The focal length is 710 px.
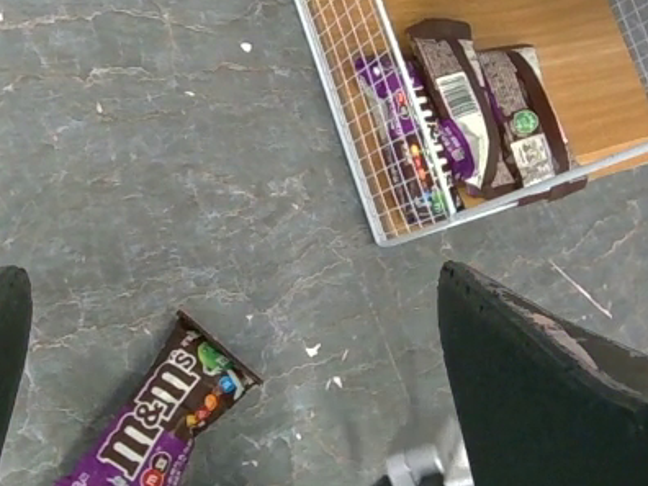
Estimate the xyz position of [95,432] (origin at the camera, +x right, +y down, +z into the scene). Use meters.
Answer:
(-0.125, 0.103, 0.379)

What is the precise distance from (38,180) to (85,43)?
3.66 inches

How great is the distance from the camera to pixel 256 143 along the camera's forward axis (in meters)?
0.456

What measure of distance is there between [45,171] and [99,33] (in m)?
0.096

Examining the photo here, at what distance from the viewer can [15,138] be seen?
1.262 feet

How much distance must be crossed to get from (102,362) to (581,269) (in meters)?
0.367

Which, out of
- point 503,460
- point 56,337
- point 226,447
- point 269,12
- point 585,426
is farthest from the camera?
point 269,12

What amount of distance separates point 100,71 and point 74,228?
10.0 centimetres

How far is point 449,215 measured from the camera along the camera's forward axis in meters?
0.421

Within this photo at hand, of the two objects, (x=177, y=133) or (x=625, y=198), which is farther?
(x=625, y=198)

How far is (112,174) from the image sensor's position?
408 millimetres

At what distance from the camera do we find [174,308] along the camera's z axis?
41.2 cm

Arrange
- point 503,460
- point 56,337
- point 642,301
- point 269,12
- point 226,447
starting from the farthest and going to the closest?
1. point 642,301
2. point 269,12
3. point 226,447
4. point 56,337
5. point 503,460

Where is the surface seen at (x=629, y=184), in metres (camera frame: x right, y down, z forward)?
(0.247, -0.049, 0.608)

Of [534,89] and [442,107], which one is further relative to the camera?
[534,89]

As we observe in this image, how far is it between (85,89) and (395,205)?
0.213 m

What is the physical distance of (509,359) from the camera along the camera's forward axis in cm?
11.5

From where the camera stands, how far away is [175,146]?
43.0 cm

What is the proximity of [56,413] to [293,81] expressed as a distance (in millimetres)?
259

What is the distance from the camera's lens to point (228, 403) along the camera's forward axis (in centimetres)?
38.9

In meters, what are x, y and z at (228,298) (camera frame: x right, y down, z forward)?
(-0.059, 0.033, 0.429)

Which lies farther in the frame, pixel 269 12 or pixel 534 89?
pixel 534 89

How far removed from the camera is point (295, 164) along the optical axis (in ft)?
1.531
